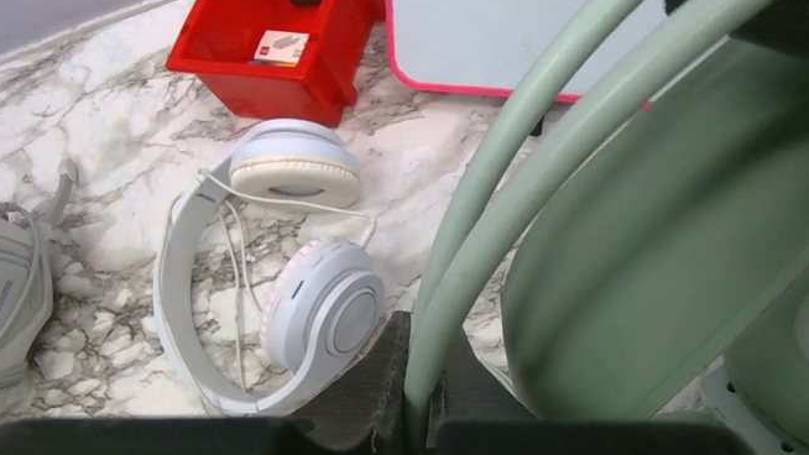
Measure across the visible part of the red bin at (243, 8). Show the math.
Actual size: about 14.0 cm
Opposite edges: (186, 20), (366, 41)
Size in pixels = sqrt((366 - 186)^2 + (41 - 20)^2) = 181 px
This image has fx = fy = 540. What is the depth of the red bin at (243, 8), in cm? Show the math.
Distance from the camera = focal length * actual size / size in pixels = 540 * 14.0 / 181 = 41.8 cm
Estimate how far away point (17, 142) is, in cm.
51.0
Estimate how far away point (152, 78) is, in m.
0.505
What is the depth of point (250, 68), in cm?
38.1
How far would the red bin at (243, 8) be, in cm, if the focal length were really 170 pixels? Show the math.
Distance from the camera = focal length * actual size / size in pixels = 170 * 14.0 / 181 = 13.1 cm
